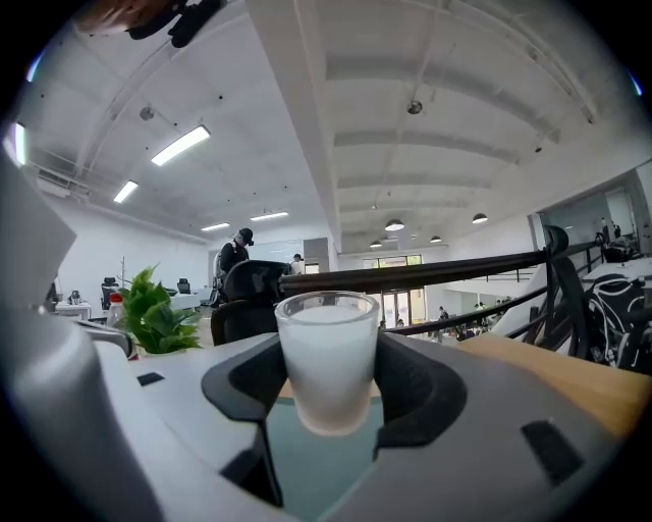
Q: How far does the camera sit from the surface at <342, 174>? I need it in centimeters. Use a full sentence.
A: Along the camera's viewing axis, the surface at <342, 174> is 391.3 cm out.
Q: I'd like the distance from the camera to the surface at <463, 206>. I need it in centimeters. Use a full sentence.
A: The depth of the surface at <463, 206> is 503.7 cm.
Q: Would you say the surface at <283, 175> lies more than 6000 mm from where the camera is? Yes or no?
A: No.
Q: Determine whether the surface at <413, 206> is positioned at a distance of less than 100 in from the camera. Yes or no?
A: No.
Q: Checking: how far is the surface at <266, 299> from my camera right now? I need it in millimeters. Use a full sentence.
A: Relative to the camera, the surface at <266, 299> sits at a depth of 601 mm.
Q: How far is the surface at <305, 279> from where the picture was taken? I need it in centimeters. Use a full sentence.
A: The surface at <305, 279> sits 54.2 cm from the camera.
